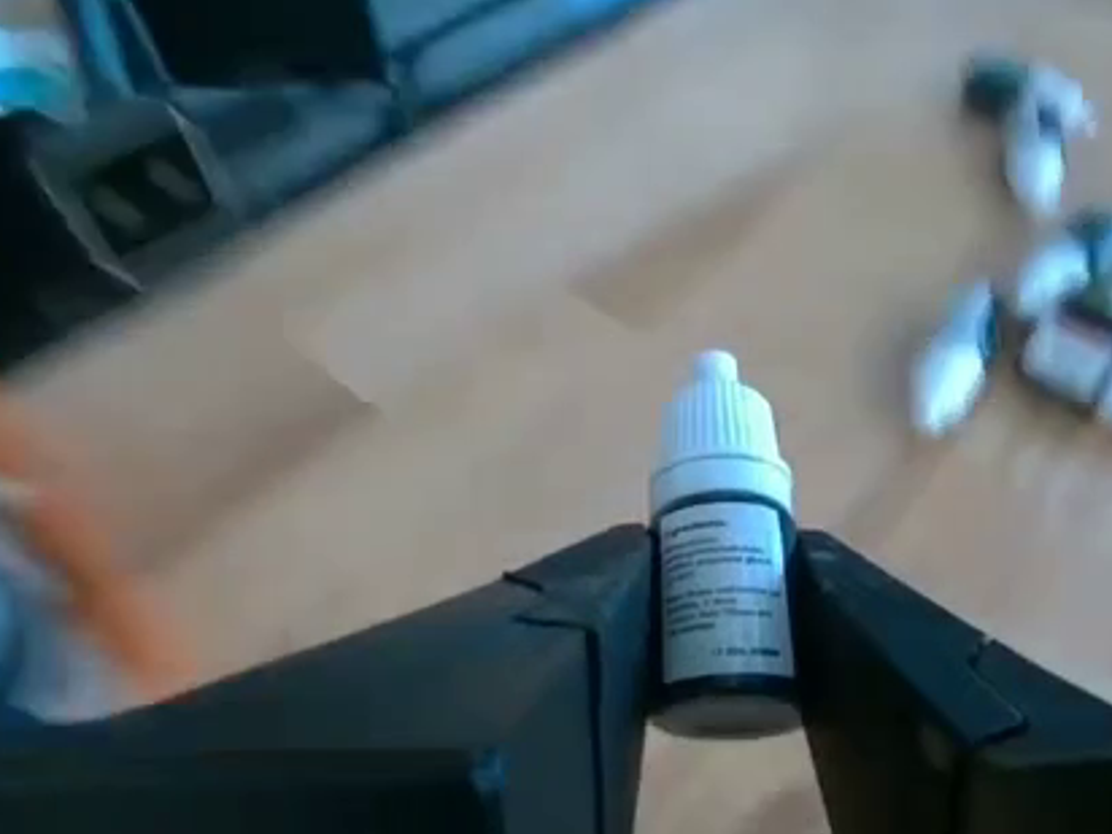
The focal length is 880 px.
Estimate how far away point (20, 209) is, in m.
0.26
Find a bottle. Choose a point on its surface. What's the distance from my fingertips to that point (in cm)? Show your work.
Where the fingertips would meet: at (730, 562), depth: about 10.9 cm
Bottle: at (721, 570), depth: about 9.9 cm
Forward = object depth - fingertip depth = 9.9 - 10.9 = -1.0 cm
Right of the fingertips: about -0.2 cm
Down from the fingertips: about -0.1 cm
Distance = sqrt(forward^2 + right^2 + down^2) = sqrt((-1.0)^2 + (-0.2)^2 + (-0.1)^2) = 1.0 cm
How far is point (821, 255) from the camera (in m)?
0.28
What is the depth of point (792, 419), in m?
0.24
